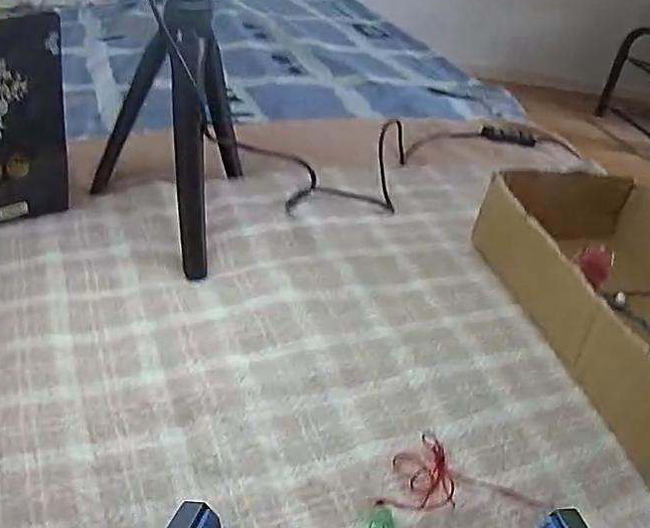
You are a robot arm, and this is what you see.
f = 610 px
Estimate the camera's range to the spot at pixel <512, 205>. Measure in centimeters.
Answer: 41.3
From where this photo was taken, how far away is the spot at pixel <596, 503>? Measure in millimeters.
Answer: 288
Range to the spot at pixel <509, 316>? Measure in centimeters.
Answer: 40.8
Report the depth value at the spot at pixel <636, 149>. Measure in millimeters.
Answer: 1784
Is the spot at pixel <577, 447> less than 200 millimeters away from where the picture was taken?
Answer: No.
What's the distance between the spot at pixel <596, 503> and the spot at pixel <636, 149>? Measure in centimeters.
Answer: 179.7
